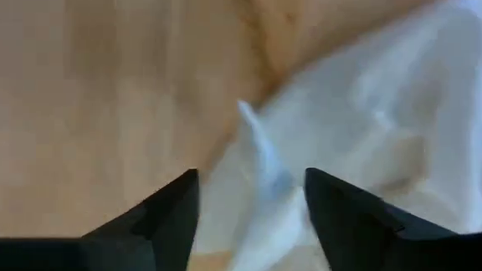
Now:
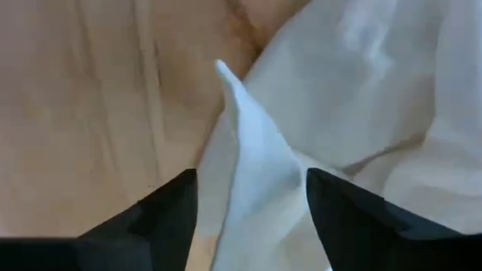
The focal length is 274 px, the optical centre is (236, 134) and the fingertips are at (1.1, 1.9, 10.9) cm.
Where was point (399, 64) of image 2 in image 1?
[400, 126]
